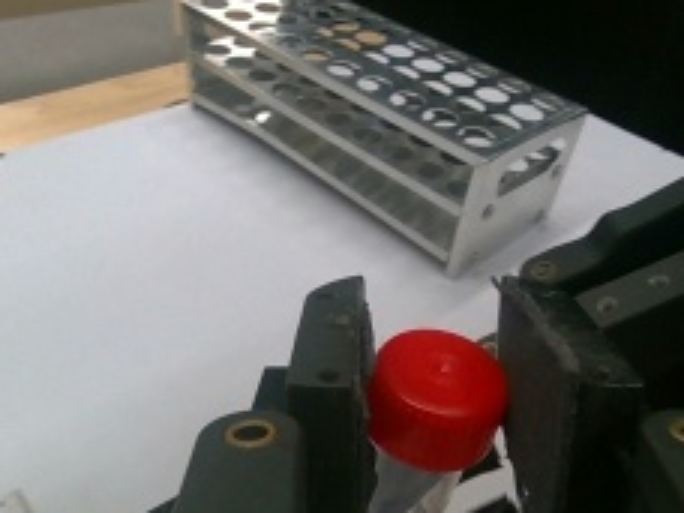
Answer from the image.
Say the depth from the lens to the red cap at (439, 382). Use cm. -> 9.9cm
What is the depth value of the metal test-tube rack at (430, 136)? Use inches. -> 12.8in
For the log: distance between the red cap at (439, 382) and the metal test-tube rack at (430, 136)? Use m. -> 0.249m
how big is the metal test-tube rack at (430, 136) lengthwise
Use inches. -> 10.1in
